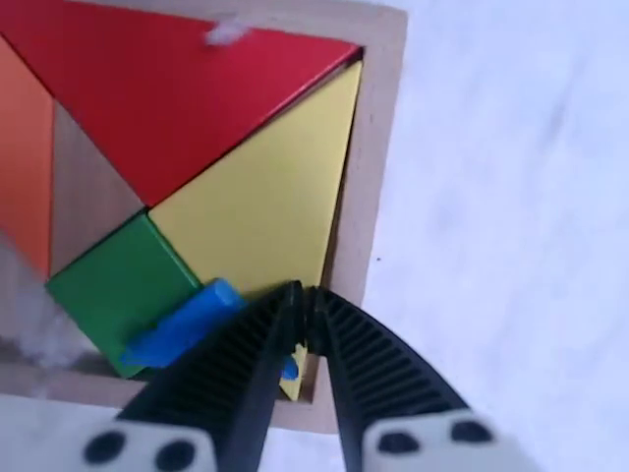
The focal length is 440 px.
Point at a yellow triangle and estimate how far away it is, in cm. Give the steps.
Location: (250, 223)
Edge pixels: (252, 137), (327, 239)
Apparent size = √((327 − 252)² + (239 − 137)²) = 127 px
Physical size ≈ 3.2 cm
Depth = focal length × physical size ÷ apparent size = 440 × 3.2 ÷ 127 = 11.1 cm
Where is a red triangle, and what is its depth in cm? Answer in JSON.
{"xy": [164, 102], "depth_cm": 10.8}
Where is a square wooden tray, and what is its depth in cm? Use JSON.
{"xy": [371, 27], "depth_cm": 10.5}
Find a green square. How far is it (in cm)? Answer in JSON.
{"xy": [130, 282], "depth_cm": 11.7}
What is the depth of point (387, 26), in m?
0.10
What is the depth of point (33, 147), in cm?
10.9
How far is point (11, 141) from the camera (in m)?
0.11
